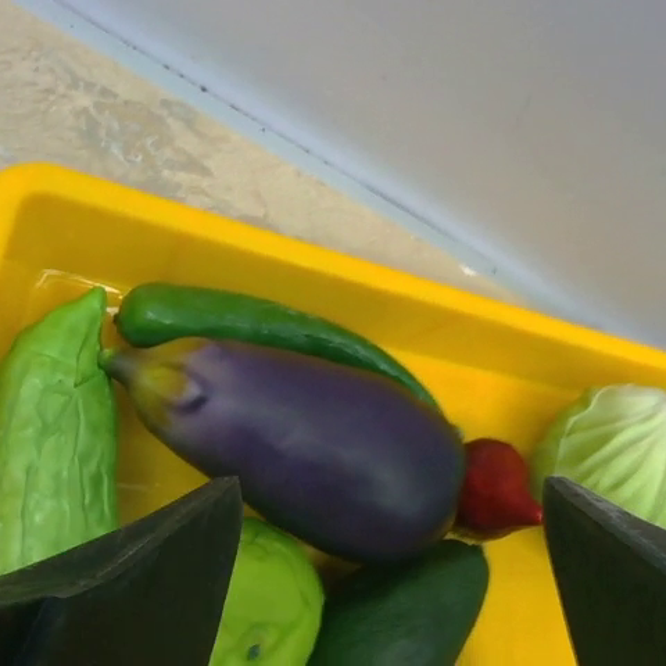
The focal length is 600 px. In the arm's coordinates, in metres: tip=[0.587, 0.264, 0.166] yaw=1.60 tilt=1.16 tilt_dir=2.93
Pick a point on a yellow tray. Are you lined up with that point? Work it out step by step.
Yellow tray: at (67, 232)
Where the gripper would land if lowered vertically: (274, 515)
Error right in the picture: about -0.083 m
Error up in the picture: about 0.097 m
Picture right, in the arm's axes = (cos(yaw), sin(yaw)) = (cos(1.60), sin(1.60)) = (-0.029, 1.000)
Picture up, in the arm's axes = (-sin(yaw), cos(yaw)) = (-1.000, -0.029)
Move = error right * picture right + error up * picture up = -0.083 * (-0.029, 1.000) + 0.097 * (-1.000, -0.029) = (-0.095, -0.086) m
New position = tip + move = (0.587, 0.264) + (-0.095, -0.086) = (0.492, 0.178) m
Length of the move = sqrt((-0.095)^2 + (-0.086)^2) = 0.128 m
Lined up (within 0.02 m)? 0.128 >= 0.02, so no
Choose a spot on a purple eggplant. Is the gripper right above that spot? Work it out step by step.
Purple eggplant: at (292, 422)
Where the gripper would land if lowered vertically: (274, 515)
Error right in the picture: about -0.002 m
Error up in the picture: about 0.029 m
Picture right, in the arm's axes = (cos(yaw), sin(yaw)) = (cos(1.60), sin(1.60)) = (-0.029, 1.000)
Picture up, in the arm's axes = (-sin(yaw), cos(yaw)) = (-1.000, -0.029)
Move = error right * picture right + error up * picture up = -0.002 * (-0.029, 1.000) + 0.029 * (-1.000, -0.029) = (-0.029, -0.003) m
New position = tip + move = (0.587, 0.264) + (-0.029, -0.003) = (0.558, 0.261) m
Length of the move = sqrt((-0.029)^2 + (-0.003)^2) = 0.029 m
Lined up (within 0.02 m)? 0.029 >= 0.02, so no
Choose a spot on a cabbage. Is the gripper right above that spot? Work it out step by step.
Cabbage: at (627, 444)
Where the gripper would land if lowered vertically: (274, 515)
Error right in the picture: about 0.165 m
Error up in the picture: about 0.036 m
Picture right, in the arm's axes = (cos(yaw), sin(yaw)) = (cos(1.60), sin(1.60)) = (-0.029, 1.000)
Picture up, in the arm's axes = (-sin(yaw), cos(yaw)) = (-1.000, -0.029)
Move = error right * picture right + error up * picture up = 0.165 * (-0.029, 1.000) + 0.036 * (-1.000, -0.029) = (-0.041, 0.164) m
New position = tip + move = (0.587, 0.264) + (-0.041, 0.164) = (0.546, 0.428) m
Length of the move = sqrt((-0.041)^2 + 0.164^2) = 0.169 m
Lined up (within 0.02 m)? 0.169 >= 0.02, so no
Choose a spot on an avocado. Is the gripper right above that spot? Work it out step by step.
Avocado: at (403, 607)
Where the gripper would land if lowered vertically: (274, 515)
Error right in the picture: about 0.055 m
Error up in the picture: about -0.033 m
Picture right, in the arm's axes = (cos(yaw), sin(yaw)) = (cos(1.60), sin(1.60)) = (-0.029, 1.000)
Picture up, in the arm's axes = (-sin(yaw), cos(yaw)) = (-1.000, -0.029)
Move = error right * picture right + error up * picture up = 0.055 * (-0.029, 1.000) + (-0.033) * (-1.000, -0.029) = (0.031, 0.056) m
New position = tip + move = (0.587, 0.264) + (0.031, 0.056) = (0.618, 0.320) m
Length of the move = sqrt(0.031^2 + 0.056^2) = 0.064 m
Lined up (within 0.02 m)? 0.064 >= 0.02, so no
